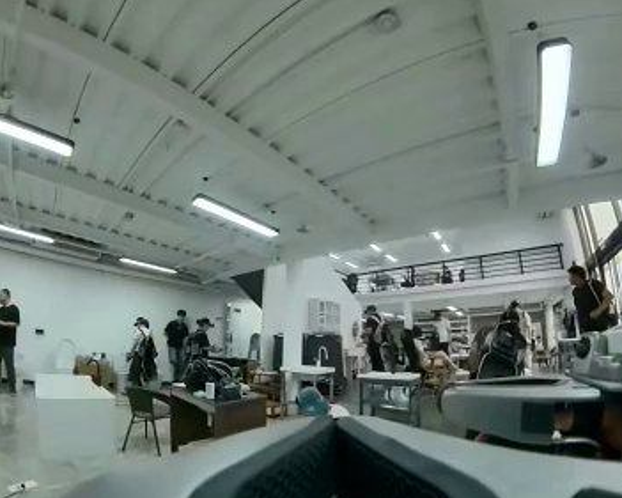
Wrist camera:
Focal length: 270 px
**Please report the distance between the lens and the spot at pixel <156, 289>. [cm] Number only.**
499.8

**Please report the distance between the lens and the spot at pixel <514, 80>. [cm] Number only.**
134.2

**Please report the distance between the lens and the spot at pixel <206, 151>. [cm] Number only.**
245.9

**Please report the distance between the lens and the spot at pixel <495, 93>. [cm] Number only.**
160.0

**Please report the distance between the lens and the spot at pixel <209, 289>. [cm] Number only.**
558.0

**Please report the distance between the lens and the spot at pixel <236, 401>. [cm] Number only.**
167.7

